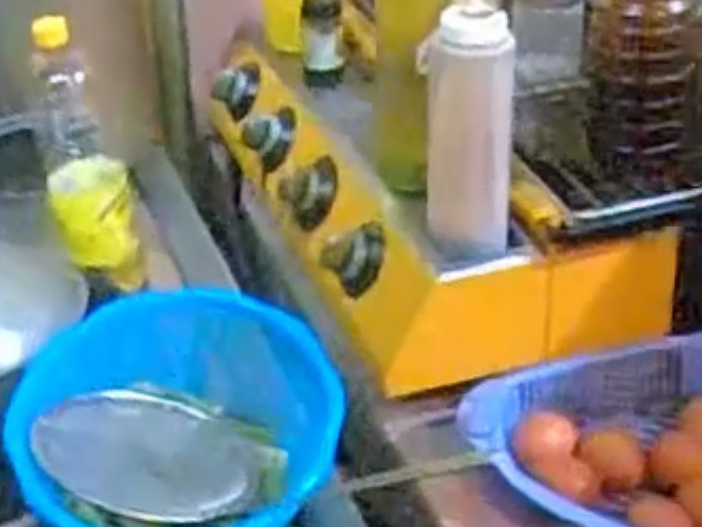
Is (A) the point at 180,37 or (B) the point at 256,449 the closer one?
(B) the point at 256,449

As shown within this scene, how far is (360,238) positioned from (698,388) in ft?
0.903

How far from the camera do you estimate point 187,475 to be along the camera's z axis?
0.947 metres

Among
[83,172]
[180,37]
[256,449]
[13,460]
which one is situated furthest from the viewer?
[180,37]

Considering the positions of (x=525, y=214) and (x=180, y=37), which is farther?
(x=180, y=37)

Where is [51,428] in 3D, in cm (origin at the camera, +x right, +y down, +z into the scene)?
(-20.8, 11.5, 89.2)

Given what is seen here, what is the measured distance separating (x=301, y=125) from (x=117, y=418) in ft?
1.088

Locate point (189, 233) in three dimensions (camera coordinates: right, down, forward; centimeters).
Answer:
(-18.4, -3.3, 146.0)

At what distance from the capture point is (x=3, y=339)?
3.326 feet

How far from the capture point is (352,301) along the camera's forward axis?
986 millimetres

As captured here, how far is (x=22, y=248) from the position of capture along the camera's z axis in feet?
4.287

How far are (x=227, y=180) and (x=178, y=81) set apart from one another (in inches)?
5.94

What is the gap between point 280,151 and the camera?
112.7 centimetres

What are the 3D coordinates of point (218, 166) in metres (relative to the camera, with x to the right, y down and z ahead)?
(-0.134, -0.099, 1.309)

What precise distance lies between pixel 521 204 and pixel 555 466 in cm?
18.9

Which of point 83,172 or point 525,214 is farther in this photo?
point 83,172

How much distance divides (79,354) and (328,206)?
0.813 ft

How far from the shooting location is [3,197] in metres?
1.267

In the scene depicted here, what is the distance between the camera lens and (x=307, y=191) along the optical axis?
1066 millimetres

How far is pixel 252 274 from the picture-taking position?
125.4 centimetres

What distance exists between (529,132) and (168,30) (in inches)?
18.65

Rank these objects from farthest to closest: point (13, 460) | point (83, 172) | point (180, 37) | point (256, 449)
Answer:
point (180, 37) → point (83, 172) → point (256, 449) → point (13, 460)

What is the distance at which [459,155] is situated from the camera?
2.981 ft
